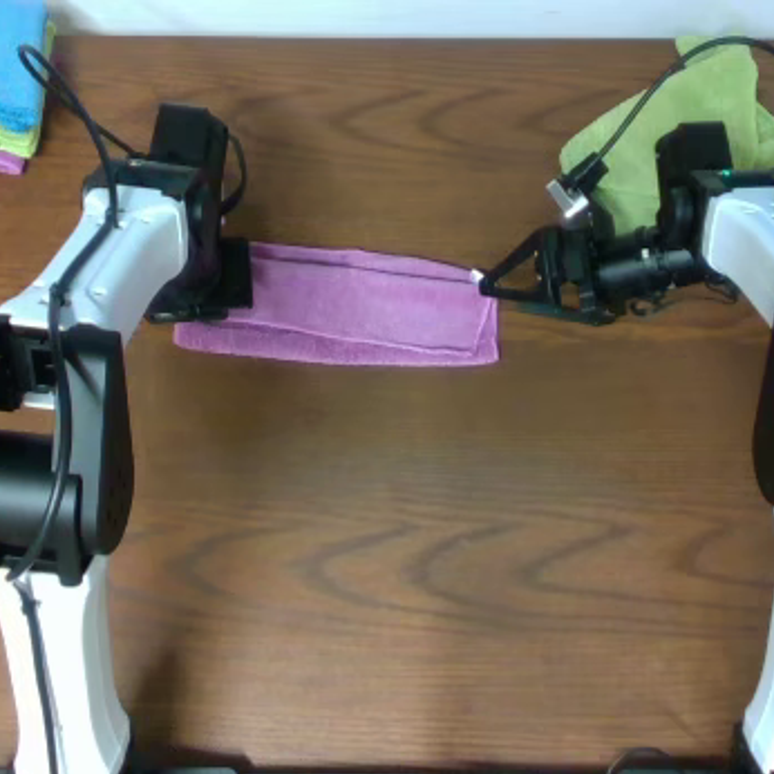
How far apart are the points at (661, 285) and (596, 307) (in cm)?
6.2
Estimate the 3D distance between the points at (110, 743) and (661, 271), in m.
0.55
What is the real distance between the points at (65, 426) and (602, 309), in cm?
51.2
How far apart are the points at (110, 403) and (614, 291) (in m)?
0.48
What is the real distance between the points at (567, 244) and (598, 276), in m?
0.04
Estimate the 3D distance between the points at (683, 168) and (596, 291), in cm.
12.2
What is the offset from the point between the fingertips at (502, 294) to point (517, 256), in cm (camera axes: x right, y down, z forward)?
0.7, -2.5, -6.8
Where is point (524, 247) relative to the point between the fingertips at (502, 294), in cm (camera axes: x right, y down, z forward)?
1.2, -3.2, -7.3
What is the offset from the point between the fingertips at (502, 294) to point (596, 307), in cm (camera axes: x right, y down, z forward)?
7.8, 1.6, -4.2
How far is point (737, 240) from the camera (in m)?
0.71
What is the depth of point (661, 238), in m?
0.85
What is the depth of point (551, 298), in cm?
83.6
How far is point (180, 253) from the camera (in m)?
0.69
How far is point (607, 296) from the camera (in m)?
0.87
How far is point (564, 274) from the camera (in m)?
0.84
